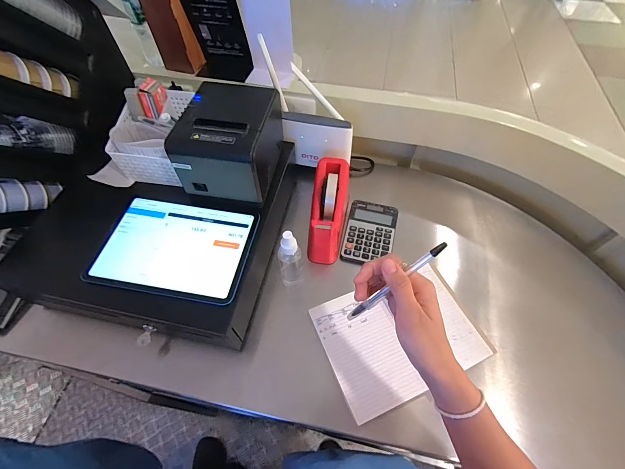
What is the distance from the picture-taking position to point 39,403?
46.70 inches

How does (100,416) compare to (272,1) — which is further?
(100,416)

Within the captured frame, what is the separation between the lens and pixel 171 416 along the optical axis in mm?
1184

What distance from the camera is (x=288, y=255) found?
516 millimetres

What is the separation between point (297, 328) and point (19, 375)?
1251 mm

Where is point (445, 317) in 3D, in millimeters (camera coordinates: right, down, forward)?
(239, 149, 545)

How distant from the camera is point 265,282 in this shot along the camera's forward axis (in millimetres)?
618

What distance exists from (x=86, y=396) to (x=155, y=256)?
82.8 centimetres

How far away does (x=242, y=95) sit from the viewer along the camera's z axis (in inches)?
23.32

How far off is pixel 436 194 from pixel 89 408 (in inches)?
57.93

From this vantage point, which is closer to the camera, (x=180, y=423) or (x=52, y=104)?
(x=52, y=104)

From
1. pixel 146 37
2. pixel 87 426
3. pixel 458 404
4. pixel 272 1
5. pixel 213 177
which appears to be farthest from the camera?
pixel 87 426

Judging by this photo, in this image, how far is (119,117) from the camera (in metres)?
0.55

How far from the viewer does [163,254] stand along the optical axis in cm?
85.5

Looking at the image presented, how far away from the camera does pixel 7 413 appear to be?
114.2 cm

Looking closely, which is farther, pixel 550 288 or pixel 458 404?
pixel 550 288

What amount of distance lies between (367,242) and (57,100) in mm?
646

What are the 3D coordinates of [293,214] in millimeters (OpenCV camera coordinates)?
(-47, -51, 752)

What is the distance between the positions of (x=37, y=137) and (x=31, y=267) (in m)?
0.23

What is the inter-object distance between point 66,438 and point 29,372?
1.049 feet

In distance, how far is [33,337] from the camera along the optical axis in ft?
1.89

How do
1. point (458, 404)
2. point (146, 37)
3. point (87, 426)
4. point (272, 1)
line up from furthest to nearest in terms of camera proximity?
point (87, 426)
point (146, 37)
point (272, 1)
point (458, 404)

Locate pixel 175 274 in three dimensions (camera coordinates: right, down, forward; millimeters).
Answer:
(-375, 109, 832)
